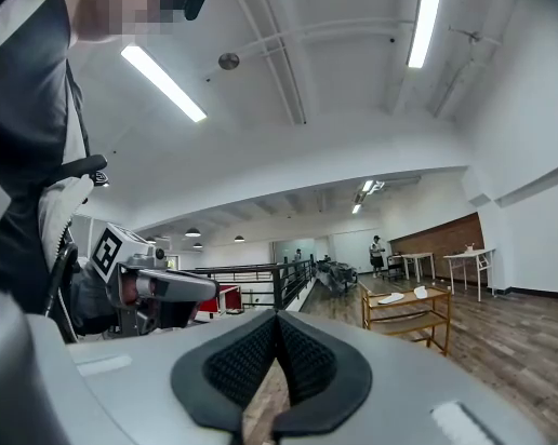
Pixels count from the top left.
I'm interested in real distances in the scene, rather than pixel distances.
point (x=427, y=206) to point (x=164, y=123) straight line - 641cm
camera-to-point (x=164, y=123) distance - 248cm
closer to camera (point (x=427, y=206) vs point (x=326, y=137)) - point (x=326, y=137)
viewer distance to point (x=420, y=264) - 410cm
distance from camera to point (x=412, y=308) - 208cm
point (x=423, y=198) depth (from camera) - 361cm
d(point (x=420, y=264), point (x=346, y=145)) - 455cm
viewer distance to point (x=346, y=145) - 240cm
